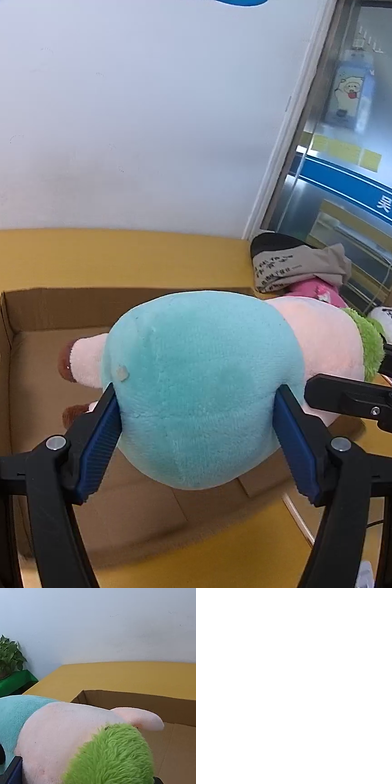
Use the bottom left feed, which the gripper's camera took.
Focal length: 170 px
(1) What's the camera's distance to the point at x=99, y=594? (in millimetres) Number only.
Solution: 805
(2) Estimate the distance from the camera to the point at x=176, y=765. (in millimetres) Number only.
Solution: 300
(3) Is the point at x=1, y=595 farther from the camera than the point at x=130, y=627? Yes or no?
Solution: yes
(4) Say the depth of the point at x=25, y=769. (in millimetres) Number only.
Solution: 93
